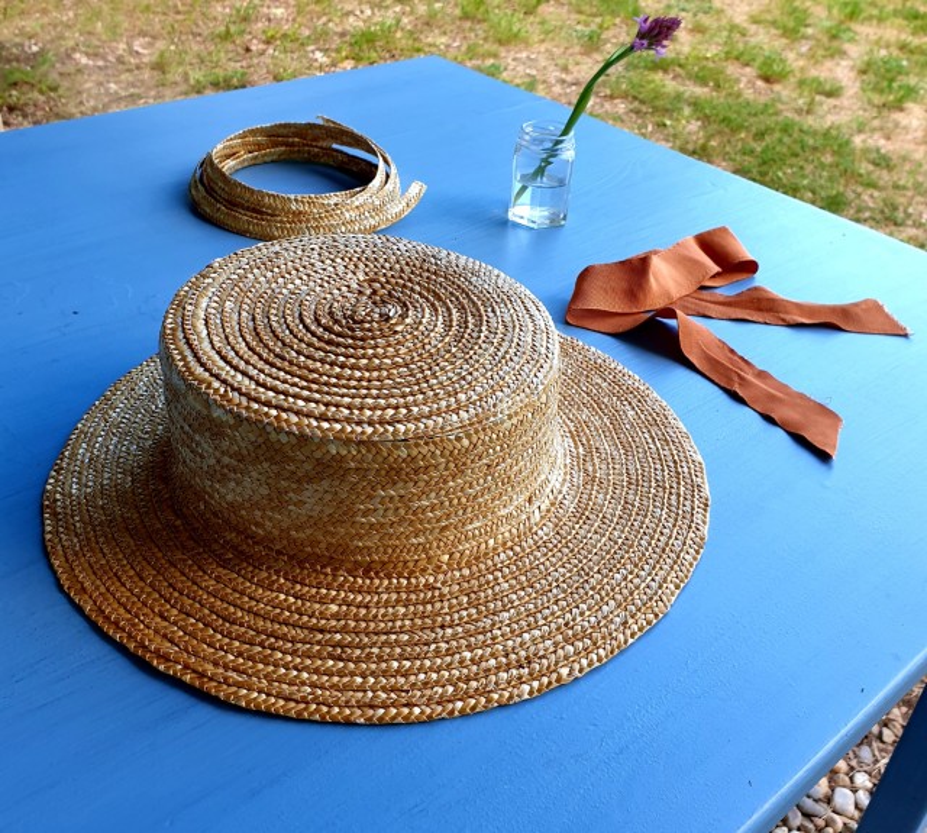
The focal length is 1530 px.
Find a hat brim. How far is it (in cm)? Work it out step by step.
Pixel: (386, 614)
Edges: (61, 580), (698, 557)
Span in the image = √((698 − 61)² + (580 − 557)²) = 637 px
Real span ≈ 29.8 cm
Distance = focal length × real span / span in the image = 1530 × 29.8 / 637 = 71.6 cm
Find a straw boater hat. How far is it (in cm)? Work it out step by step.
Pixel: (374, 491)
Edges: (49, 480), (704, 503)
Span in the image = √((704 − 49)² + (503 − 480)²) = 655 px
Real span ≈ 30.7 cm
Distance = focal length × real span / span in the image = 1530 × 30.7 / 655 = 71.7 cm
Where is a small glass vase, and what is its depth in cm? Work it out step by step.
Pixel: (540, 176)
Edges: (535, 228), (548, 122)
Span in the image = √((548 − 535)² + (228 − 122)²) = 107 px
Real span ≈ 7.2 cm
Distance = focal length × real span / span in the image = 1530 × 7.2 / 107 = 103.0 cm
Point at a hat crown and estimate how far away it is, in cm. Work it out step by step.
Pixel: (361, 404)
Edges: (164, 370), (561, 436)
Span in the image = √((561 − 164)² + (436 − 370)²) = 402 px
Real span ≈ 18.9 cm
Distance = focal length × real span / span in the image = 1530 × 18.9 / 402 = 71.9 cm
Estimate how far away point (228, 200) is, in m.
1.01
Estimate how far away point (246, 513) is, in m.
0.72
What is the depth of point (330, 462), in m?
0.68
